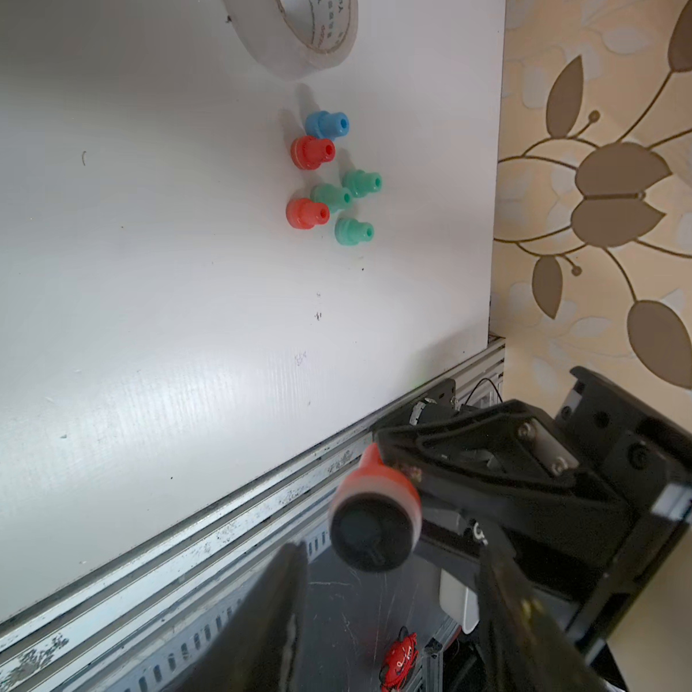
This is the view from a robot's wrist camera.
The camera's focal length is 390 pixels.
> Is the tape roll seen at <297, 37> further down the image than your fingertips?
No.
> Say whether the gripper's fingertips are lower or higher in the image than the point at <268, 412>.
The gripper's fingertips are lower in the image.
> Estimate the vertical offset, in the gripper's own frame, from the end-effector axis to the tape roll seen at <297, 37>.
Go 14.9 cm up.
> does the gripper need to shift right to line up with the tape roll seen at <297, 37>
No
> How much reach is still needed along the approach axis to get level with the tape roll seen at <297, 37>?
Roughly 28.8 cm ahead of the tips.
